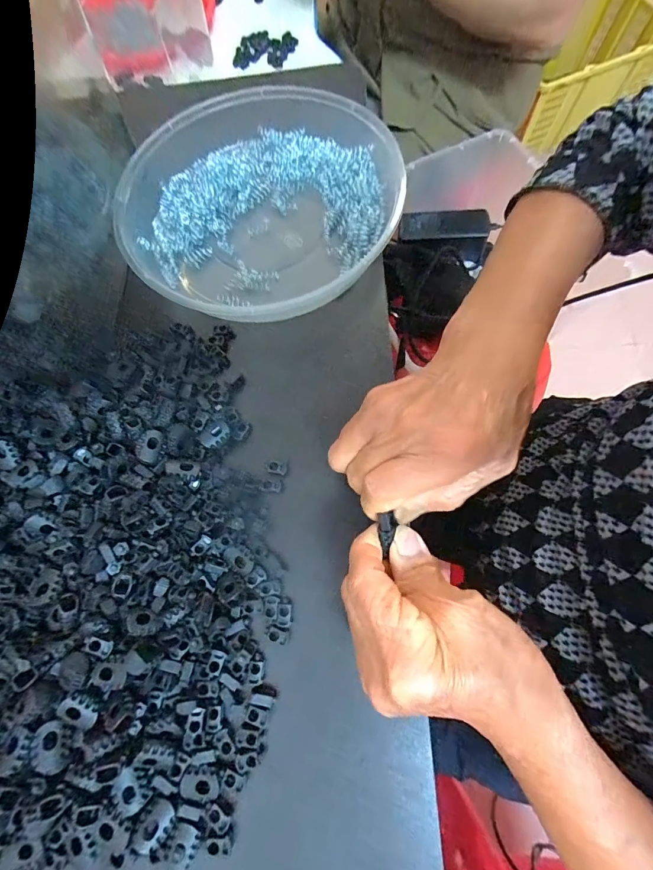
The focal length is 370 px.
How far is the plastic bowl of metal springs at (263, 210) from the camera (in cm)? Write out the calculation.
Edge pixels: (113, 201), (404, 201)
Real size ≈ 25.1 cm
Size in the image = 404 - 113 = 291 px
Depth = focal length * real size / size in the image = 370 * 25.1 / 291 = 31.9 cm
